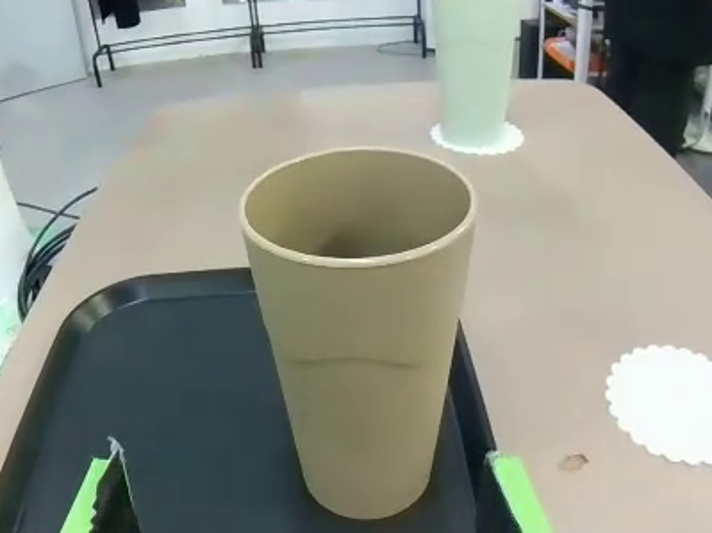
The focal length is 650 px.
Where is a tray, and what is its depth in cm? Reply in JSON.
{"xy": [204, 435], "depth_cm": 34.9}
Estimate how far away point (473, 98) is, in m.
0.593
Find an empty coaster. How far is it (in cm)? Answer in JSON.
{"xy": [680, 403], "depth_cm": 33.4}
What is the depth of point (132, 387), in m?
0.384
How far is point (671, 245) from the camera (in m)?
0.462
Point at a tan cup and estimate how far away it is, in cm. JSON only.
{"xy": [359, 330], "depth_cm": 21.5}
